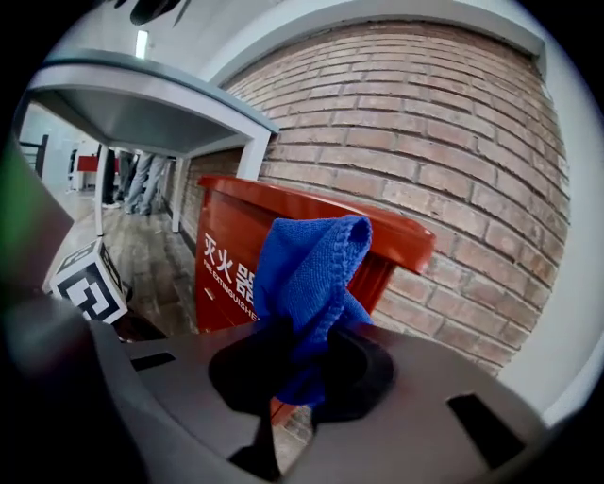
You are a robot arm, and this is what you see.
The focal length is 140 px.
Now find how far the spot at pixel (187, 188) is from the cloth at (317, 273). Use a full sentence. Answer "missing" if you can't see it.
The 3D distance between the cloth at (317, 273) and the spot at pixel (187, 188) comes to 56 inches.

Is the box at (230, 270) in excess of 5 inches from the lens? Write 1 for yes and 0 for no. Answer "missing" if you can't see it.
1

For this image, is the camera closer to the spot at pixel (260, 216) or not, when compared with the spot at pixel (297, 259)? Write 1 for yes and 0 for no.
0

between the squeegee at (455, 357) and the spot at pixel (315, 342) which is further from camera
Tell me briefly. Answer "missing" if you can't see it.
missing

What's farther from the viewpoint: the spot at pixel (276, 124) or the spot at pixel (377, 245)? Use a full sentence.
In this photo, of the spot at pixel (276, 124) and the spot at pixel (377, 245), the more distant one is the spot at pixel (276, 124).

